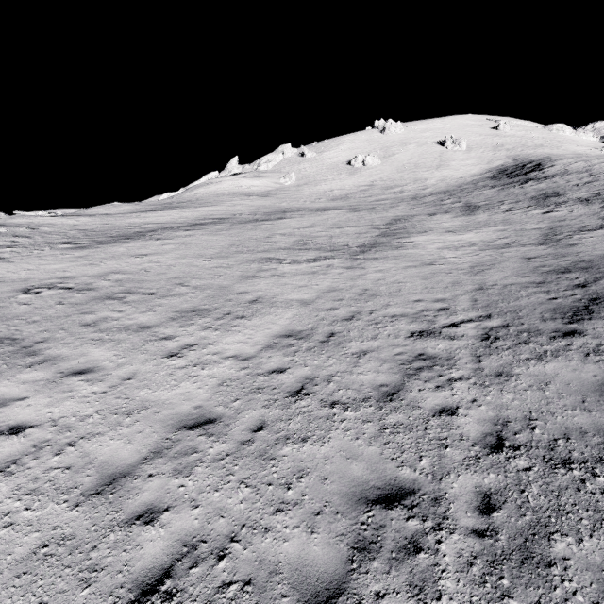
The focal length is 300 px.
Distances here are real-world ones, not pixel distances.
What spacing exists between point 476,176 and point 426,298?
58.6 metres

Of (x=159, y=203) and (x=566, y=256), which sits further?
(x=159, y=203)

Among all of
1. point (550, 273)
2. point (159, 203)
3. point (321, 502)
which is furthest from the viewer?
point (159, 203)

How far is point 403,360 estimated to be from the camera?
322 inches

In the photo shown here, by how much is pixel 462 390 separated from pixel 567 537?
3094 mm

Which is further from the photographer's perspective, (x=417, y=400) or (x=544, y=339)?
(x=544, y=339)

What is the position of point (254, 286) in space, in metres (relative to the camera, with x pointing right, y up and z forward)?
(-2.19, 0.71, 13.86)

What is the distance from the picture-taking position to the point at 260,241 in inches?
859

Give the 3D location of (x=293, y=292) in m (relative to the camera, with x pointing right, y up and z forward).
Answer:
(-0.35, 0.43, 13.23)

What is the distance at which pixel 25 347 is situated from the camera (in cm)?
940

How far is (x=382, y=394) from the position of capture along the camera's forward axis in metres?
6.99

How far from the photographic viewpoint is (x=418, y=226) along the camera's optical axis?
955 inches

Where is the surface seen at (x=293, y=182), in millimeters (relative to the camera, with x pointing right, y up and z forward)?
(-2022, 26931, 68125)

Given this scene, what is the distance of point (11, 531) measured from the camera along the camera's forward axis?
4.71 meters

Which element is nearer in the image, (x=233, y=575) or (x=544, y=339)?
(x=233, y=575)

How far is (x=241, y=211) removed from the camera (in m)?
37.7

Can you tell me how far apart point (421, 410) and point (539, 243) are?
1593 centimetres

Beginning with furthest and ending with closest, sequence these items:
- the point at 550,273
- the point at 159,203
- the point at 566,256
the point at 159,203
the point at 566,256
the point at 550,273

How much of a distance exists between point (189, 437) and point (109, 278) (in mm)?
11829

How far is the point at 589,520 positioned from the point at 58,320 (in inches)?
582

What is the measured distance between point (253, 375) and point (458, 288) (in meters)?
9.23

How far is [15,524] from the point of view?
4.81 metres

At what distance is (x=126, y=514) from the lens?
487 cm
